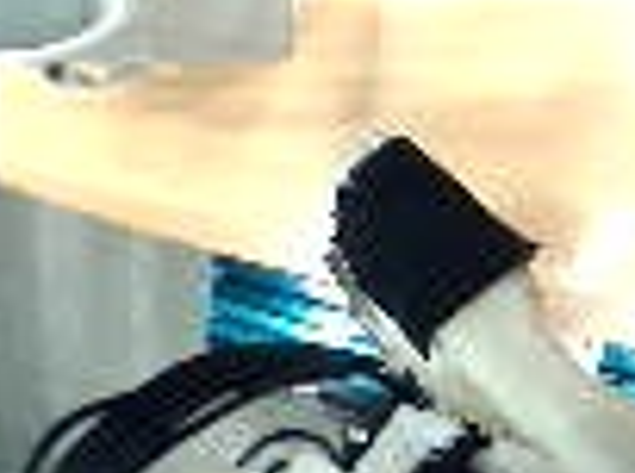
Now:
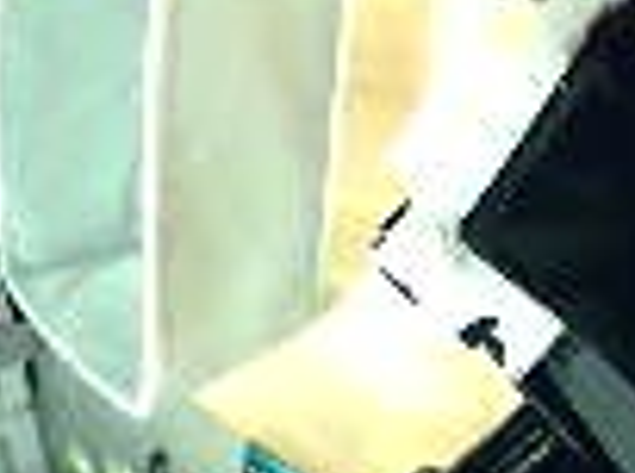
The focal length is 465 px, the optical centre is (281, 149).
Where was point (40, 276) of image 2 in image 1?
out of view
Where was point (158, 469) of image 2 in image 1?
out of view
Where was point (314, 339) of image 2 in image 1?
[289, 74]
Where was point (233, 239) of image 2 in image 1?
out of view
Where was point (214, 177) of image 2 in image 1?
out of view
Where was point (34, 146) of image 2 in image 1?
out of view
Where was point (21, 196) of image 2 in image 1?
out of view
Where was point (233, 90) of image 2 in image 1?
out of view
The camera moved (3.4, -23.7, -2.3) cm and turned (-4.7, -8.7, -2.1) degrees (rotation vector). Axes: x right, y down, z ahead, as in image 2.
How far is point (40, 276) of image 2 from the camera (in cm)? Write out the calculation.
Same point in image 1: out of view, so can't triangulate
Estimated depth ≈ 38.9 cm
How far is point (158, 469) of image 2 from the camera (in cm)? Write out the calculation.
Same point in image 1: out of view, so can't triangulate
Estimated depth ≈ 198.7 cm
